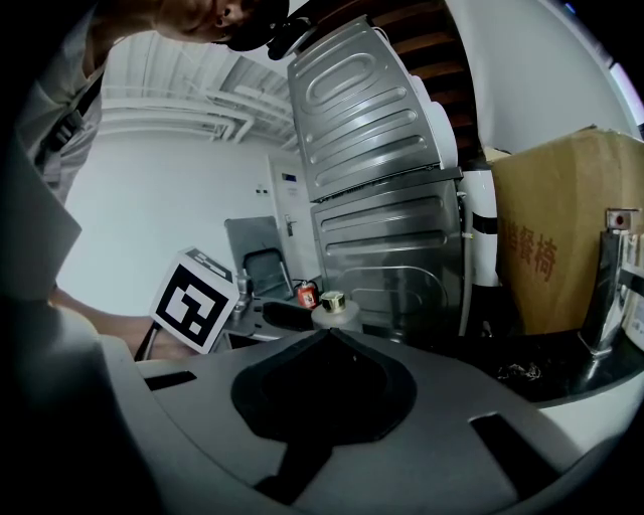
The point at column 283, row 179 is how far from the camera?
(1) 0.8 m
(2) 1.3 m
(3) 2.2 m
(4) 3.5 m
3
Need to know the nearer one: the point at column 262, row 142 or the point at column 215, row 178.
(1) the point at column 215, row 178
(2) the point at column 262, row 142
1
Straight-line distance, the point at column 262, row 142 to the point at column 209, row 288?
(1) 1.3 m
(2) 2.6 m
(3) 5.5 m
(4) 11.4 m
2
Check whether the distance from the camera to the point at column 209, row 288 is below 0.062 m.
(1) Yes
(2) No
2
